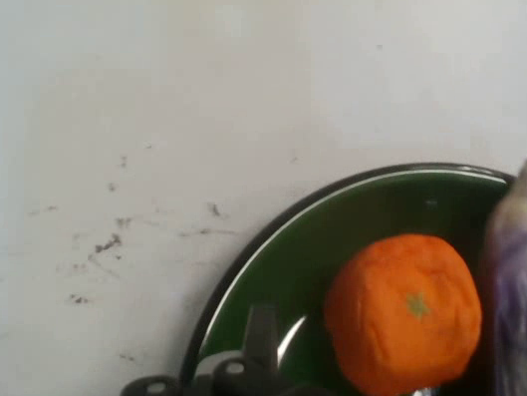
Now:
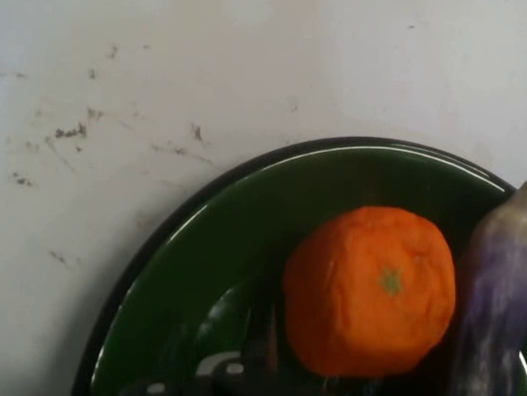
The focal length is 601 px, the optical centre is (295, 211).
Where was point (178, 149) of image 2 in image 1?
[202, 230]
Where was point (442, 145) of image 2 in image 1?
[440, 147]
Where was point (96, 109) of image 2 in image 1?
[123, 217]
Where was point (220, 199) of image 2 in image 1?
[248, 271]
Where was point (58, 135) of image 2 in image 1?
[98, 250]
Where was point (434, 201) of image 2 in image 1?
[443, 208]
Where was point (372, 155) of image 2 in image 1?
[372, 187]
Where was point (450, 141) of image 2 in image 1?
[446, 141]
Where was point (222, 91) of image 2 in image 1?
[226, 164]
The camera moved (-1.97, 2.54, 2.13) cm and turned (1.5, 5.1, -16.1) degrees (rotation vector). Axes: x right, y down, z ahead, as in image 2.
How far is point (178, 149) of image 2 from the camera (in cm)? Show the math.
Same point in image 1: (202, 230)
Lens distortion: small
With the camera's turn undone = (202, 230) rotated by (-1.5, -5.1, 16.1) degrees = (143, 211)
Shift in y = 211 - 149 = 62 px
Pixels from centre = 211 - 211 = 0 px
Depth = (focal length * move down - pixels from centre * move ahead) / shift = (601 * 2.54 - 0 * 2.13) / 62 = (1526.54 - 0) / 62 = 1526.54 / 62 = 24.6 cm
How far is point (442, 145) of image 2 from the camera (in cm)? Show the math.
Same point in image 1: (440, 147)
Lens distortion: small
With the camera's turn undone = (440, 147) rotated by (-1.5, -5.1, 16.1) degrees = (394, 198)
Shift in y = 198 - 145 = 53 px
Pixels from centre = 198 - 211 = -13 px
Depth = (focal length * move down - pixels from centre * move ahead) / shift = (601 * 2.54 - (-13) * 2.13) / 53 = (1526.54 - (-27.69)) / 53 = 1554.23 / 53 = 29.3 cm
